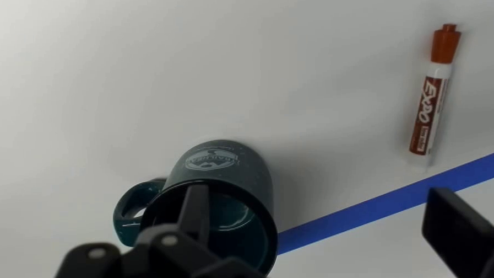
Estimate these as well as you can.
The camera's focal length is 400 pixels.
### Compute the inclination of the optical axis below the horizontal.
69 deg

